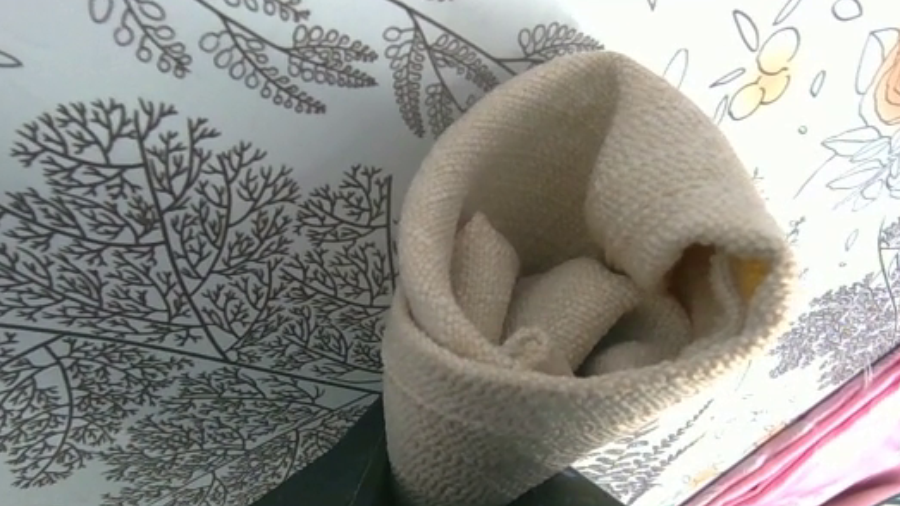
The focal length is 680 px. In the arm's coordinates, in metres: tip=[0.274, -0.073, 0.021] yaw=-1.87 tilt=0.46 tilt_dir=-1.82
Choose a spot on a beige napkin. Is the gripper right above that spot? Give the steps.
Beige napkin: at (596, 265)
Spot straight below the gripper: (435, 390)
Gap right in the image ~ 0.017 m
Gap up in the image ~ 0.054 m
Image right, in the arm's axes = (cos(yaw), sin(yaw)) = (cos(-1.87), sin(-1.87)) = (-0.295, -0.956)
Image up, in the arm's axes = (-sin(yaw), cos(yaw)) = (0.956, -0.295)
Move = gap right * image right + gap up * image up = 0.017 * (-0.295, -0.956) + 0.054 * (0.956, -0.295) = (0.047, -0.032) m
Target = tip + move = (0.274, -0.073) + (0.047, -0.032) = (0.321, -0.105) m
Length of the move = sqrt(0.047**2 + (-0.032)**2) = 0.057 m
Lined up (within 0.02 m)? 0.057 >= 0.02, so no
